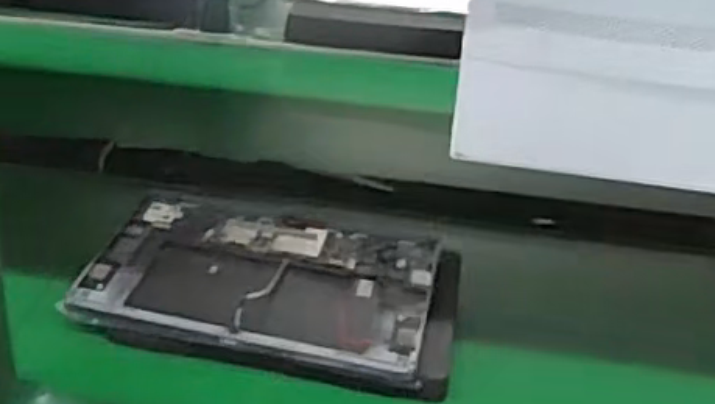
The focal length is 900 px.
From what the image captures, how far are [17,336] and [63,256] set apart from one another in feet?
0.531

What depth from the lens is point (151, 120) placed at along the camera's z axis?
1.180m

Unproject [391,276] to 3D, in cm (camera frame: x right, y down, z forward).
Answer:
(2.4, 5.6, 69.6)

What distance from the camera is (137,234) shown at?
705mm

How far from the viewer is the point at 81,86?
112.8 cm

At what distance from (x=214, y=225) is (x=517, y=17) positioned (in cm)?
28.6

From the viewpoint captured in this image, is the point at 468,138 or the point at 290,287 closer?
the point at 290,287

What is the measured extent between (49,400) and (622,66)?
479mm

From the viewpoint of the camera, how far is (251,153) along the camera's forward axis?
122.0 centimetres

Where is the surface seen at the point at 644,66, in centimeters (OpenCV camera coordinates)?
(21.2, -10.2, 70.4)

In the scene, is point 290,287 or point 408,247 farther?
point 408,247

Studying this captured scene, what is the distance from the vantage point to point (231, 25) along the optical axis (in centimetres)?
108.9

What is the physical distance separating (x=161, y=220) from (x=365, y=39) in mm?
502

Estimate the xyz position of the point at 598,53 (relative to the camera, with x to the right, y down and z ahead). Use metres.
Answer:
(0.180, -0.112, 0.705)

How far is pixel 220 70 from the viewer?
117.5 centimetres

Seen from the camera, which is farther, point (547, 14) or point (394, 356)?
point (547, 14)

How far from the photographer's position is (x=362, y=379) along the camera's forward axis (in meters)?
0.604

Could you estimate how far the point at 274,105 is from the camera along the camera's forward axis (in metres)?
1.201

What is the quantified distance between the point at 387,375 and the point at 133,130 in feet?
2.264

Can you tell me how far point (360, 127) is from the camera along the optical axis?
121.3 centimetres

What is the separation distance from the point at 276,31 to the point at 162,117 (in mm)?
199
